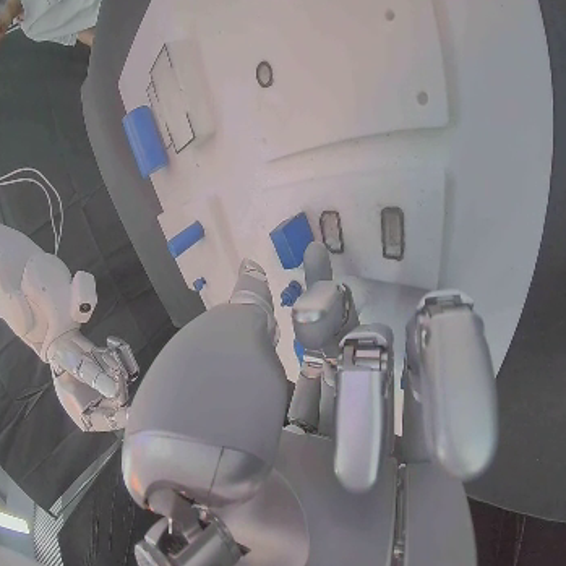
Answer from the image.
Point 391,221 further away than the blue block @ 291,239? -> No
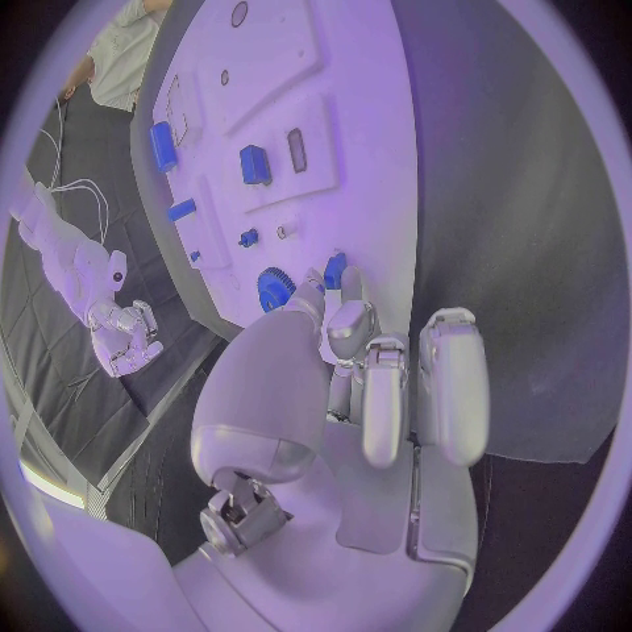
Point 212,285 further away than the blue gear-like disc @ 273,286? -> Yes
